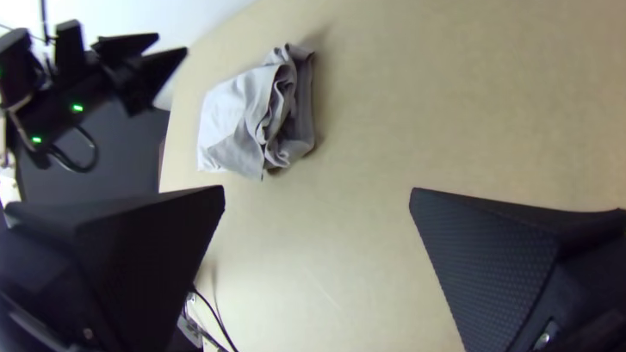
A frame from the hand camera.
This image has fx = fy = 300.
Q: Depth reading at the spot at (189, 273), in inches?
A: Approx. 3.3 in.
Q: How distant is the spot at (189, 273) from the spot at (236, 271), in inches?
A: Approx. 18.2 in.
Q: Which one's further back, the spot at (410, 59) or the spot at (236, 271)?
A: The spot at (236, 271).
